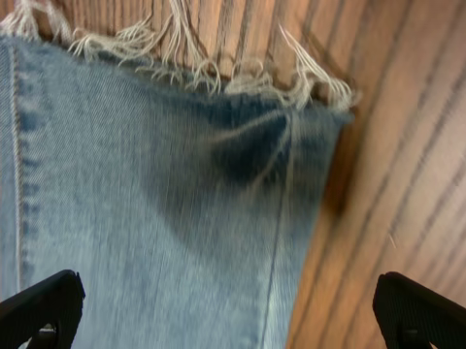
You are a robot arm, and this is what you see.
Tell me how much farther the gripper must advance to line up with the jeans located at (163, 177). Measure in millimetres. Approximately 45 millimeters
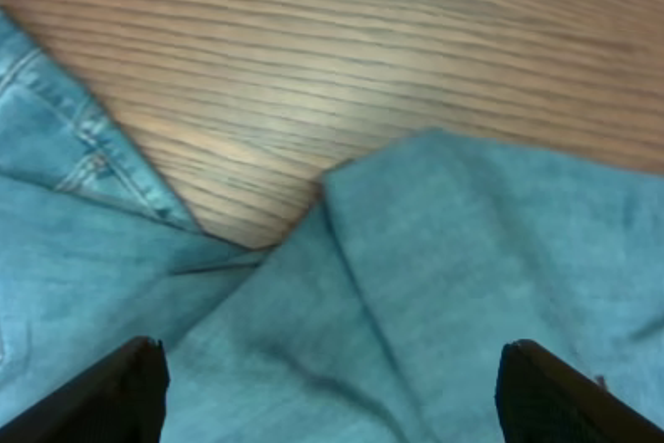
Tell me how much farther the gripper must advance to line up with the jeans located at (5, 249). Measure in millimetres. Approximately 183 millimeters
